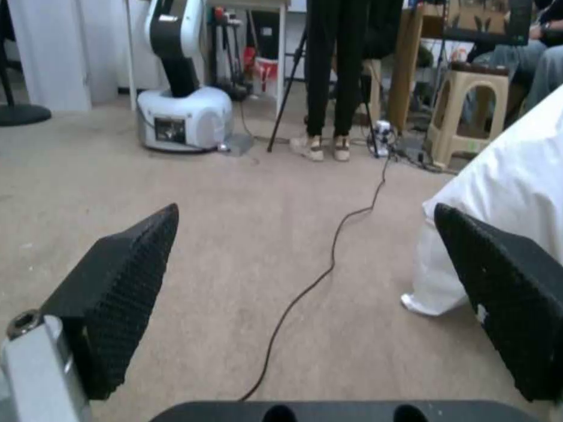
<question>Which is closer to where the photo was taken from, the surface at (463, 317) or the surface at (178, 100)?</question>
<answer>The surface at (463, 317)</answer>
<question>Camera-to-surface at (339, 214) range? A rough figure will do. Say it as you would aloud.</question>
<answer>One hundred twenty centimetres</answer>
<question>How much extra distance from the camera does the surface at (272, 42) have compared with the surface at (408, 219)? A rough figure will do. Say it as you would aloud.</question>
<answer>Two hundred seventy-seven centimetres</answer>
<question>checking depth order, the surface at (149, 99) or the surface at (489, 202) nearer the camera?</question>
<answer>The surface at (489, 202)</answer>
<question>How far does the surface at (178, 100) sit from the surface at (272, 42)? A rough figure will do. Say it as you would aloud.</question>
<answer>Two hundred seventy-three centimetres</answer>
